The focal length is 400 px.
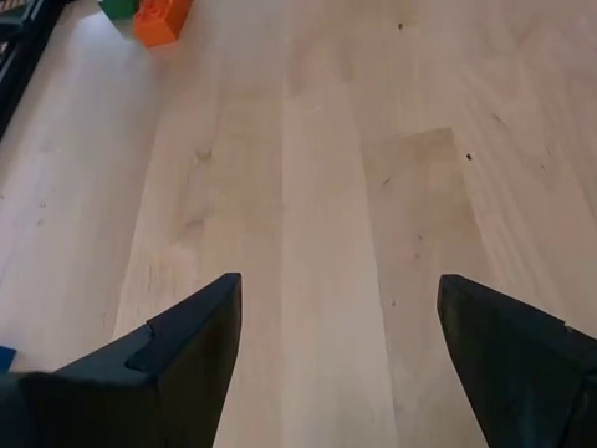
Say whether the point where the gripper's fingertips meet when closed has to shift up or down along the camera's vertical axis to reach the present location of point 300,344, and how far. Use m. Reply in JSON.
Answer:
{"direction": "down", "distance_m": 0.033}

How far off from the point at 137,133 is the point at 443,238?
22.2cm

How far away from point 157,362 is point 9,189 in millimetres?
311

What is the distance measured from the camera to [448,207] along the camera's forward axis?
190mm

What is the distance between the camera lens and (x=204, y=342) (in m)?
0.077

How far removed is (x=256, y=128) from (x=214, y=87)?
60mm

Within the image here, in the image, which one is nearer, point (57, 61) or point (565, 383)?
point (565, 383)

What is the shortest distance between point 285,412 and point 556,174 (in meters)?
0.161

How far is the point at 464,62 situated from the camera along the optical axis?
231 millimetres

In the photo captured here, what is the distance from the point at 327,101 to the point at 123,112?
0.531 ft

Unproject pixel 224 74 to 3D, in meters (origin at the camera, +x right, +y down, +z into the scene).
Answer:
(-0.053, -0.109, 0.293)

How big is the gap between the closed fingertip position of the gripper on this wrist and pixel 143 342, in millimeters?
56

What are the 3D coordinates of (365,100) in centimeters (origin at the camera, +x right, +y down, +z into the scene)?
(4.0, -7.4, 24.0)

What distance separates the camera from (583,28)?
0.218 m

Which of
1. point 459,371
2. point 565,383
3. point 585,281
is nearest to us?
point 565,383

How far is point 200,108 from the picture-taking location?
282mm

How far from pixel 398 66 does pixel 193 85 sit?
14.8 cm

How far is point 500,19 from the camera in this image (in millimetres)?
239

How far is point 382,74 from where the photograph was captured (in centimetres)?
24.6

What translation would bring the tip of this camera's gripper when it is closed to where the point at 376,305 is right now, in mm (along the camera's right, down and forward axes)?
(22, 16, 69)

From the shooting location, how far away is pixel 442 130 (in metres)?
0.213

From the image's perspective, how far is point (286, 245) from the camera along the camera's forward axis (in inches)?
8.12

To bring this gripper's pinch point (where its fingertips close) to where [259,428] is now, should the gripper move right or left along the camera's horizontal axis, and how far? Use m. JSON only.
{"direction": "left", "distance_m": 0.028}

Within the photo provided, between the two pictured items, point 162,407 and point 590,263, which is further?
point 590,263

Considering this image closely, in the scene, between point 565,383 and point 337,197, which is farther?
point 337,197

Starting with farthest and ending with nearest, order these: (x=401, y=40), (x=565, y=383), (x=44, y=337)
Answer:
1. (x=401, y=40)
2. (x=44, y=337)
3. (x=565, y=383)

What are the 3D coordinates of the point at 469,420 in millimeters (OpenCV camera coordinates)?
(63, 72, 146)
